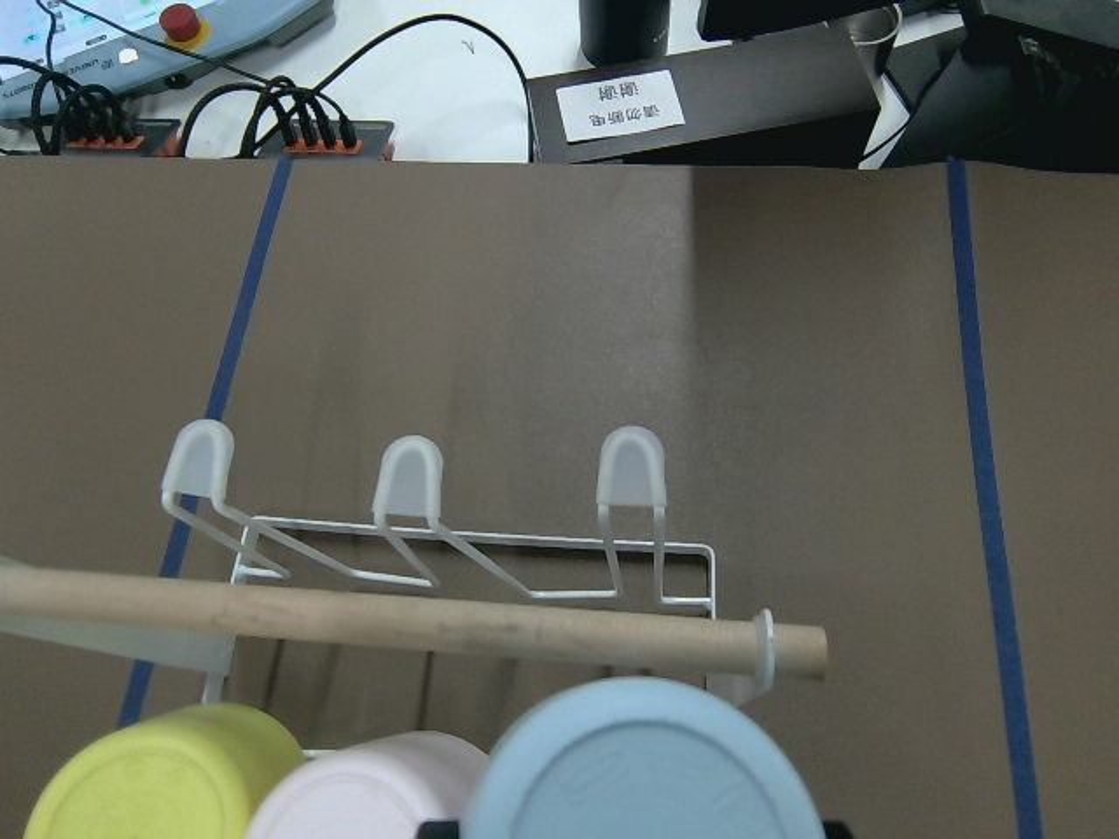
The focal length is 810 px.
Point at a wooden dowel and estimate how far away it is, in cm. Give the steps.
Position in the image: (390, 621)
Endpoints: (376, 645), (380, 595)
Size in the image = √((380 - 376)² + (645 - 595)²) = 50 px
Actual size ≈ 1.3 cm
Depth = focal length · actual size / size in the image = 810 · 1.3 / 50 = 21.1 cm
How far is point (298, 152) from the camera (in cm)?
59.7
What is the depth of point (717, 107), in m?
0.543
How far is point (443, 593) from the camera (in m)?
0.389
